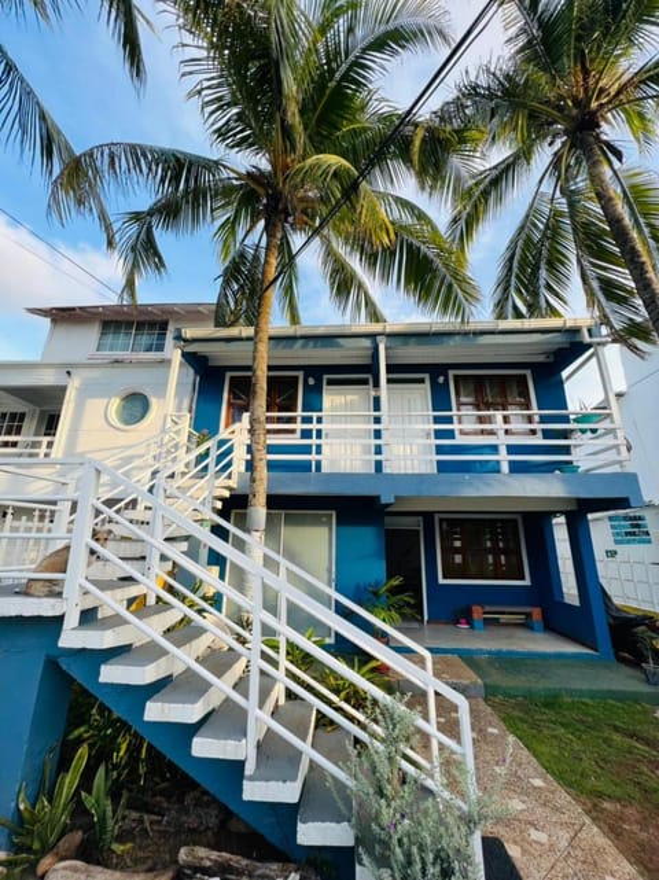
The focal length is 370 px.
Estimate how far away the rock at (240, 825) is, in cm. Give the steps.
Endpoints: (229, 819), (249, 833)
Actual size ≈ 18.2 cm
Apparent size = √((249 - 229)² + (833 - 819)²) = 24 px
Depth = focal length × actual size / apparent size = 370 × 18.2 / 24 = 280.6 cm
